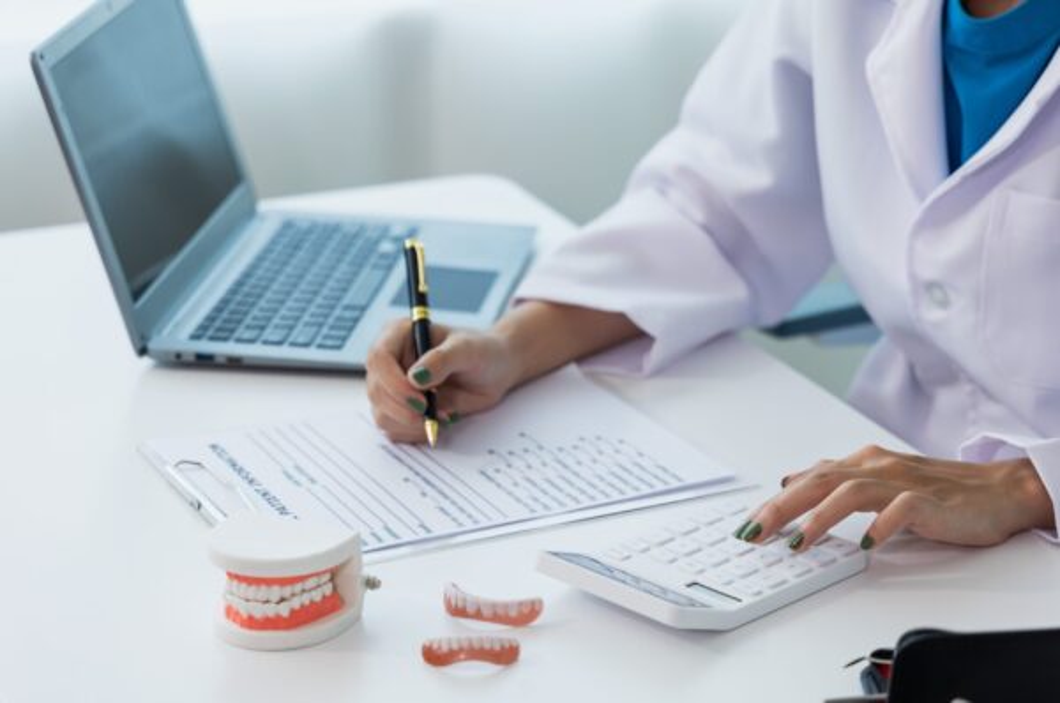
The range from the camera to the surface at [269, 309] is 1.8 m.
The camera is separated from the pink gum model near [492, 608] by 1.4 m.
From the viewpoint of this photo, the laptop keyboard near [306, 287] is 1.8 m away.
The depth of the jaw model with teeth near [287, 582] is 1.4 m.
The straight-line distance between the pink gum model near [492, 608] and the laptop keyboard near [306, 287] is 0.5 m.
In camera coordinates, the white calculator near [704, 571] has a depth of 1.4 m.
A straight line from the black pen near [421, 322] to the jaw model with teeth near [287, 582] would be 0.3 m long.
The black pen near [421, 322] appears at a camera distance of 1.6 m.
